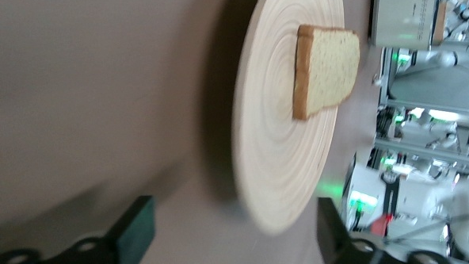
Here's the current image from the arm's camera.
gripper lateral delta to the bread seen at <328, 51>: Right: 10.0 cm
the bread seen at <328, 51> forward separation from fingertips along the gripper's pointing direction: 22.6 cm
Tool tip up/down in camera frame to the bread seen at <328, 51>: Up
